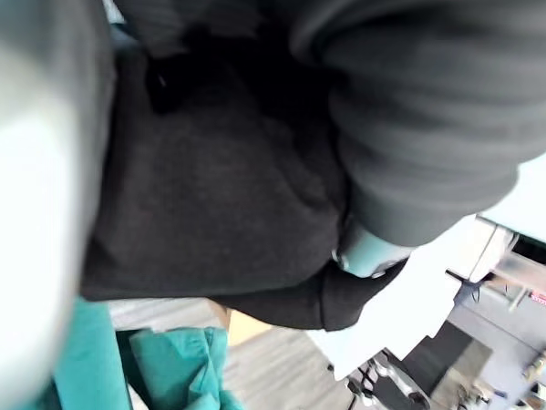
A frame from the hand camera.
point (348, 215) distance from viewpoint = 8.3 centimeters
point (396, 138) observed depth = 6.3 centimeters
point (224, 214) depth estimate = 7.8 centimeters
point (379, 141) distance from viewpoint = 6.5 centimeters
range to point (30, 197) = 7.6 centimeters
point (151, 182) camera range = 7.7 centimeters
